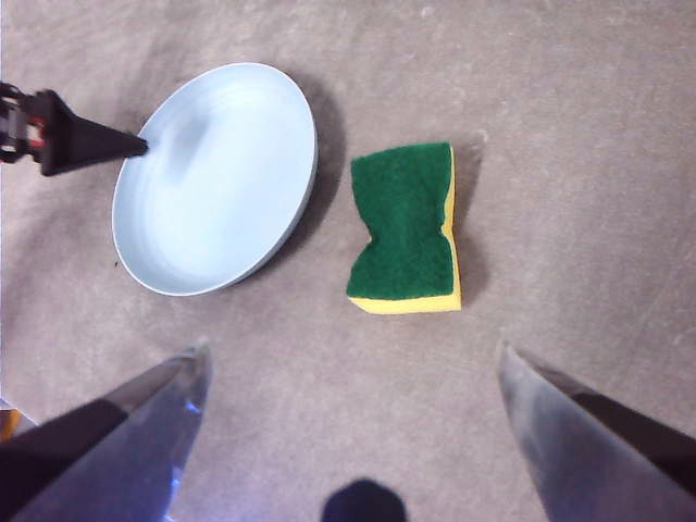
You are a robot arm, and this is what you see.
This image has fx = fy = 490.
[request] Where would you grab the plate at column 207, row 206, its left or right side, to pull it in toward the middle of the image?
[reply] right
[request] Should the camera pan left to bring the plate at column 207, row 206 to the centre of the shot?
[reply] yes
